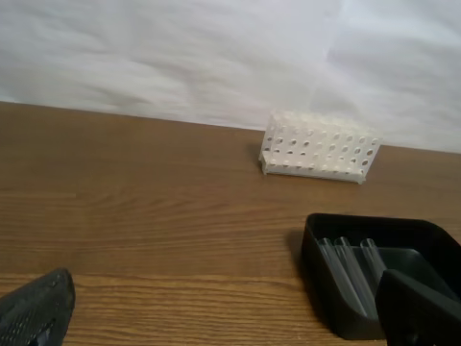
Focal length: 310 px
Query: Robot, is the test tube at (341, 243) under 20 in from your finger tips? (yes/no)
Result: yes
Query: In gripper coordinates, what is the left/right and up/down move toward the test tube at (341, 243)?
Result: right 5.3 in, down 6.5 in
